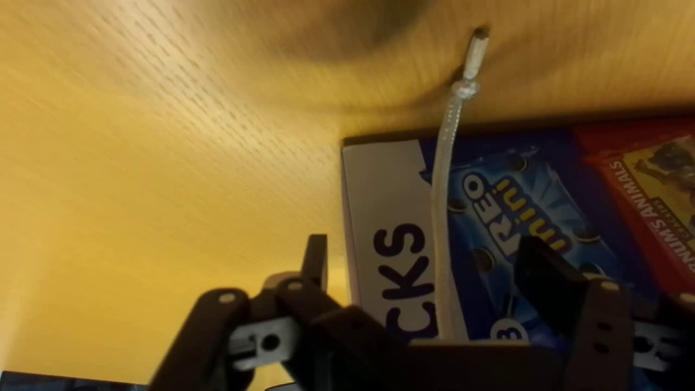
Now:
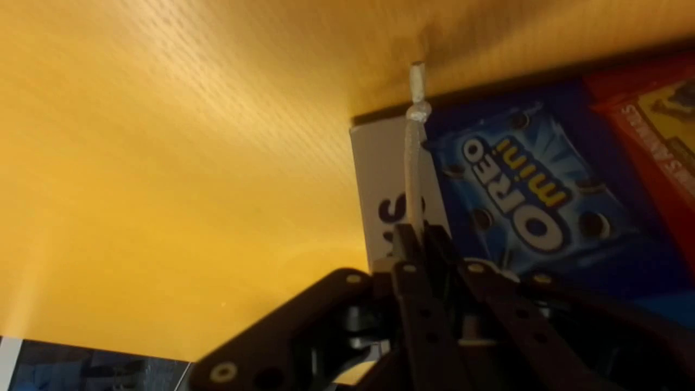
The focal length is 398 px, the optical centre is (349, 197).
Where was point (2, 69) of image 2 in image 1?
[2, 152]
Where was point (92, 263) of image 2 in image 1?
[79, 303]
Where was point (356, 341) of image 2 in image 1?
on the gripper
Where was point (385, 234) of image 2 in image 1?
moved
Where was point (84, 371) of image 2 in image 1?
[68, 389]
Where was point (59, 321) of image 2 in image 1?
[44, 353]
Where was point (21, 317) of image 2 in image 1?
[7, 350]
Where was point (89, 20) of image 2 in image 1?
[84, 115]
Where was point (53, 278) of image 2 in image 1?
[40, 316]
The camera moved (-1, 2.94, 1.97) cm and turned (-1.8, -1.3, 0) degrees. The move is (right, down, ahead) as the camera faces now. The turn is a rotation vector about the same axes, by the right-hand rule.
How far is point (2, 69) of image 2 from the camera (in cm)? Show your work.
In image 1: (2, 152)
Lens distortion: small
With the camera's turn undone = (2, 152) rotated by (1.8, 1.3, 0) degrees = (16, 140)
Disparity in y = 140 - 69 = 71 px
Pixels from centre = 140 - 197 = -57 px
Depth = (focal length * move down - pixels from centre * move ahead) / disparity = (398 * 2.94 - (-57) * 1.97) / 71 = (1170.12 - (-112.29)) / 71 = 1282.41 / 71 = 18.1 cm
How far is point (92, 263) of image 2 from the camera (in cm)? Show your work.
In image 1: (79, 303)
Lens distortion: small
With the camera's turn undone = (79, 303) rotated by (1.8, 1.3, 0) degrees = (94, 288)
Disparity in y = 288 - 263 = 25 px
Pixels from centre = 288 - 197 = 91 px
Depth = (focal length * move down - pixels from centre * move ahead) / disparity = (398 * 2.94 - 91 * 1.97) / 25 = (1170.12 - 179.27) / 25 = 990.85 / 25 = 39.6 cm
